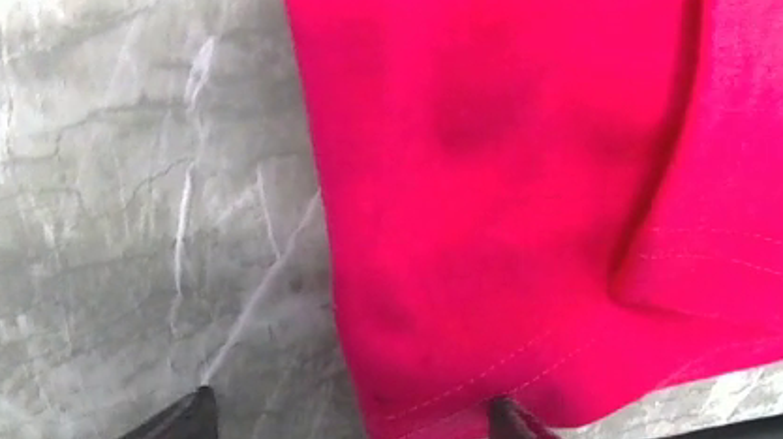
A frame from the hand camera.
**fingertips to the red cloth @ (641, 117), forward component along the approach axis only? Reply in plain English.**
1.6 in.

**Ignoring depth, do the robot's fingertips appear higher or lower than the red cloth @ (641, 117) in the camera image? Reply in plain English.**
In the camera image, the robot's fingertips appear lower than the red cloth @ (641, 117).

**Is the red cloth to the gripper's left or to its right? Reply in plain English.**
My answer: right.

